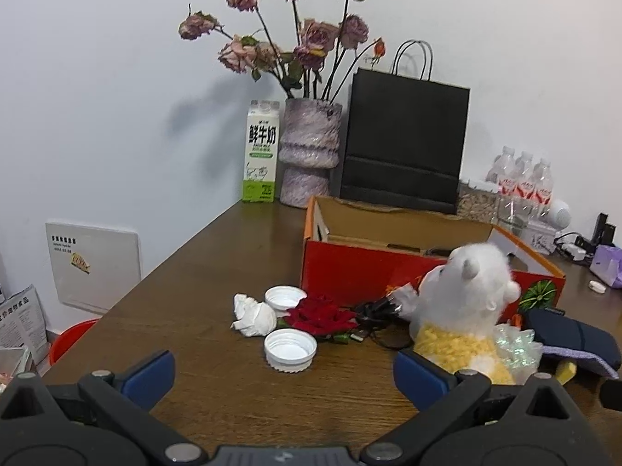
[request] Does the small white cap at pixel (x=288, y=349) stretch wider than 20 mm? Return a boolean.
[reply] True
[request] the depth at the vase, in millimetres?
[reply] 684 mm
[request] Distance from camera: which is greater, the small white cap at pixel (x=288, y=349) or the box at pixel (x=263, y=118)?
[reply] The box
